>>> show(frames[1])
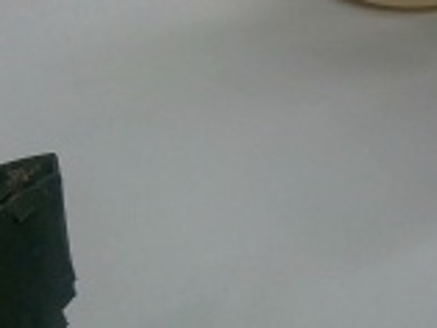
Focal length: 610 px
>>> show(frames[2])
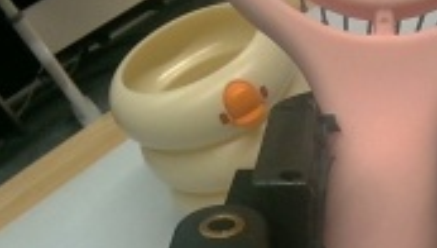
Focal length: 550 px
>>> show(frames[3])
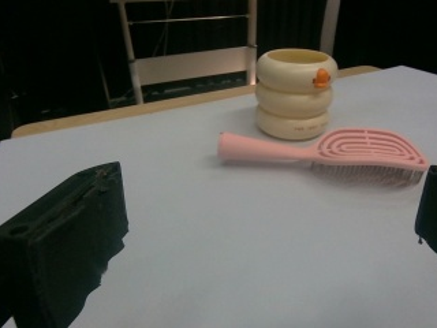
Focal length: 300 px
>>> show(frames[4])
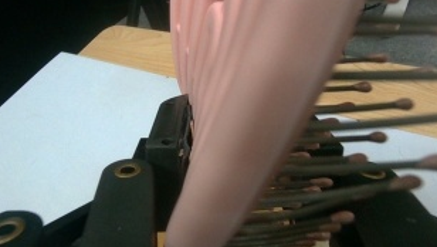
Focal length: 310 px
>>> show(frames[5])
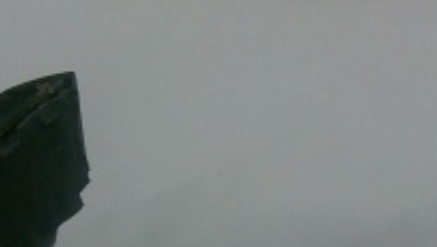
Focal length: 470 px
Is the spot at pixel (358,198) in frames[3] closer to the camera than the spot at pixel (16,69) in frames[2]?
yes
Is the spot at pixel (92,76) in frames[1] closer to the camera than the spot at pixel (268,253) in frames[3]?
no
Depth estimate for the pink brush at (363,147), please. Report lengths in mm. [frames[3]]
309 millimeters
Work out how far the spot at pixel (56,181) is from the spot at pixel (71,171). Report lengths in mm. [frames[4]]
17 millimeters
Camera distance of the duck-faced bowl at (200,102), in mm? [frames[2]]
261 millimeters
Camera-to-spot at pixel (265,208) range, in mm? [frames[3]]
281 millimeters
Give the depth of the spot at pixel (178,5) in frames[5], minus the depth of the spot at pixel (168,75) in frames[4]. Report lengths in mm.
-111 millimeters
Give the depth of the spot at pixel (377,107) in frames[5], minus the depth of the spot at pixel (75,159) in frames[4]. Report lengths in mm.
-100 millimeters
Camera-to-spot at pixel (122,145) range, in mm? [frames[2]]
446 millimeters
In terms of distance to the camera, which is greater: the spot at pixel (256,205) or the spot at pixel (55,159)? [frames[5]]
the spot at pixel (256,205)
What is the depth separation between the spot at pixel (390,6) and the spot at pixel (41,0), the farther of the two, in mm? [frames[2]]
1633 millimeters
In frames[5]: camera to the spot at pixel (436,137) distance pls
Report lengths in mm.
181 millimeters
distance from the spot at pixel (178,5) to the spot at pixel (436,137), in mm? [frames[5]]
152 millimeters
